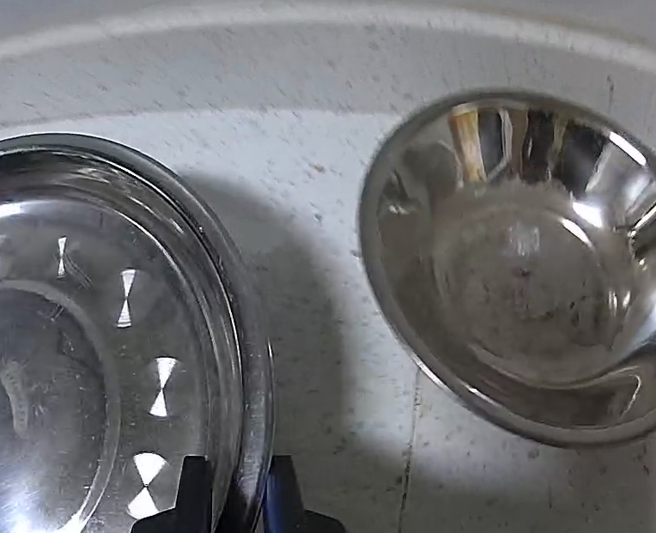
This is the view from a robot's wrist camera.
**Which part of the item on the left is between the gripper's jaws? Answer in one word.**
Rim

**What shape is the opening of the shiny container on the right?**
Round

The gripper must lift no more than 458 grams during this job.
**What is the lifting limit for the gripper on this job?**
458 grams

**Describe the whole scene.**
Two shiny metal dishes sit on a worn, pale surface with dark specks and scuffs. The one on the left is partly out of view and has bright reflections inside, while the one on the right is a smooth bowl. Dark gripper jaws show at the bottom edge.

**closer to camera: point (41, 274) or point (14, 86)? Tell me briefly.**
Point (41, 274) is the nearer one.

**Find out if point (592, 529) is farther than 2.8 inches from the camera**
yes

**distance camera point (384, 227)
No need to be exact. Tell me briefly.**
About 6 inches.

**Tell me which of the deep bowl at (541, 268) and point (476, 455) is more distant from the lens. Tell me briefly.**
The deep bowl at (541, 268) is further.

